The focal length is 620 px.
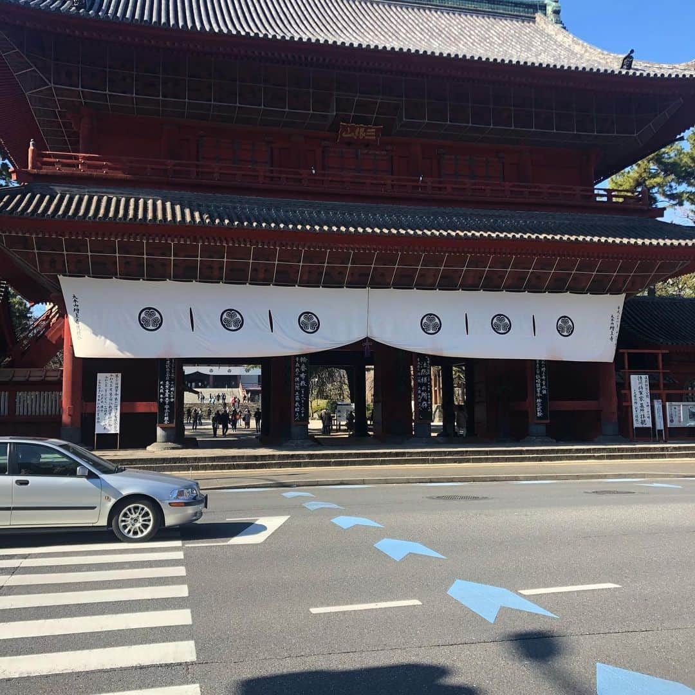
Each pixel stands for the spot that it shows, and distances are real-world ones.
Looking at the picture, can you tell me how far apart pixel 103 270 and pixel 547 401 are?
48.0ft

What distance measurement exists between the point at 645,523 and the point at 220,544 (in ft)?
20.5

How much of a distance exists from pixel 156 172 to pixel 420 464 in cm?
1223

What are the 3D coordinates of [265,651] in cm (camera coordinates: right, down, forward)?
(-61, 225, 462)

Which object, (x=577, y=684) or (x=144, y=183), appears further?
(x=144, y=183)

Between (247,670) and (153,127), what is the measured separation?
1941cm

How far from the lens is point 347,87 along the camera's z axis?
65.8ft

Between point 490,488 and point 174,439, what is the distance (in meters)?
9.67

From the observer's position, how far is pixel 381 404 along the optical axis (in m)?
22.8

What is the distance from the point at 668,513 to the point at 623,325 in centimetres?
1514

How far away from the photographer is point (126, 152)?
2022 cm

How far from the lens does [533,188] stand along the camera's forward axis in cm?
2162

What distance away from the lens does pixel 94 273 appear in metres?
17.6

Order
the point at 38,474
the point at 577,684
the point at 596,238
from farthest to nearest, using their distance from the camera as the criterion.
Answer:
the point at 596,238 → the point at 38,474 → the point at 577,684

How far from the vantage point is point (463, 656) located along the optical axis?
4.55 m

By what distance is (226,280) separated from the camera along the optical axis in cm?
1850

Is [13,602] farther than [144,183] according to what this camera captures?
No

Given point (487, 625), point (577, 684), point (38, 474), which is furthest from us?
point (38, 474)

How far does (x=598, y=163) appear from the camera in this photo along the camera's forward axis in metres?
24.4

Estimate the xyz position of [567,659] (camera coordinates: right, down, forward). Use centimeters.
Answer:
(159, 225, 450)

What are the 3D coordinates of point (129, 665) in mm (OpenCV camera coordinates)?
(-1527, 2224, 4367)

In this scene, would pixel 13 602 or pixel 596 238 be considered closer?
pixel 13 602

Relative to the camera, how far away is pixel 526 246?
18.5 metres
